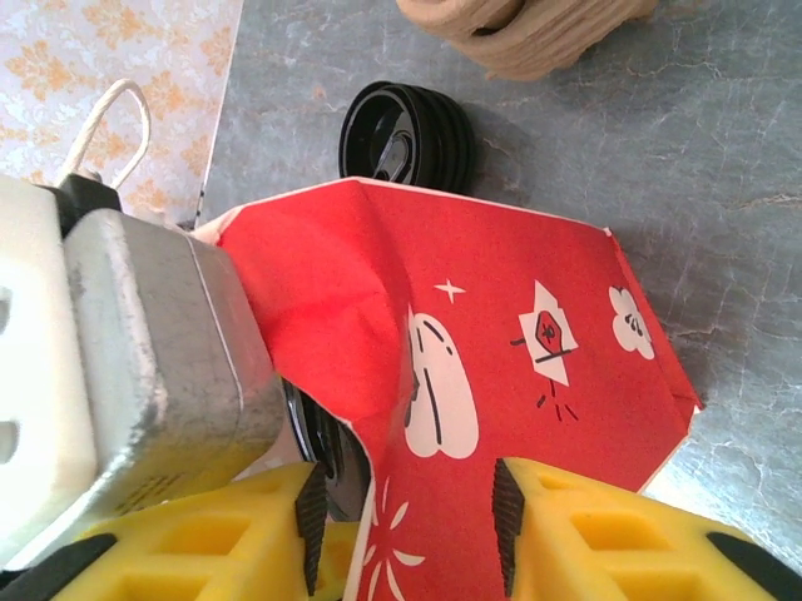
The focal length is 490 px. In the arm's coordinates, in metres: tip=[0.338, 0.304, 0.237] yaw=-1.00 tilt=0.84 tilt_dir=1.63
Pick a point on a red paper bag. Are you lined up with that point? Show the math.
Red paper bag: at (369, 282)
Where the gripper would land if lowered vertically: (705, 341)
Offset right in the image ≈ -0.017 m
Offset up in the image ≈ 0.037 m
Image right, in the arm's axes = (cos(yaw), sin(yaw)) = (cos(-1.00), sin(-1.00)) = (0.540, -0.841)
Image up, in the arm's axes = (-sin(yaw), cos(yaw)) = (0.841, 0.540)
Move = offset right · image right + offset up · image up = -0.017 · (0.540, -0.841) + 0.037 · (0.841, 0.540) = (0.022, 0.034) m
New position = tip + move = (0.338, 0.304) + (0.022, 0.034) = (0.360, 0.338) m
Distance to move = √(0.022² + 0.034²) = 0.040 m
Lined up (within 0.02 m)? 0.040 ≥ 0.02, so no
